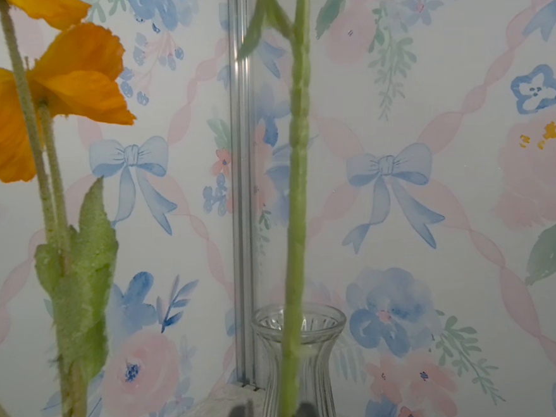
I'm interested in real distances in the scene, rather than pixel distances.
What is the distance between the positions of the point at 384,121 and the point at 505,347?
0.36 meters

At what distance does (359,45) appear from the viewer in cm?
70.3

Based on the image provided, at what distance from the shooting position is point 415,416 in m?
0.71

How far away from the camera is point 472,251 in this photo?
637 mm

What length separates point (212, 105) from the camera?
30.98 inches

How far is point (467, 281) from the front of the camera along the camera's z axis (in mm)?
644

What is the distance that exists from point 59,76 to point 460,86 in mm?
591

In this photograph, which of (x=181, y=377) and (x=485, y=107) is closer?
(x=485, y=107)

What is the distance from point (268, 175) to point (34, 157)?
67.3 centimetres

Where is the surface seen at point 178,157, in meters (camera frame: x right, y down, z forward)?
(-0.172, -0.083, 0.720)

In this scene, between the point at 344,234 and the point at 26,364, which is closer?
the point at 26,364

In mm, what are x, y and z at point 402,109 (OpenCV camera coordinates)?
(198, -150, 672)

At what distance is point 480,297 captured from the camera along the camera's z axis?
0.64 metres

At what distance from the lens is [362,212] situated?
72.8cm

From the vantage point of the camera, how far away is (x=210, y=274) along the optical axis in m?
0.79

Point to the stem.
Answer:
[296,186]

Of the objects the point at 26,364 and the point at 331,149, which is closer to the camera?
the point at 26,364

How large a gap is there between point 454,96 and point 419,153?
9.4cm
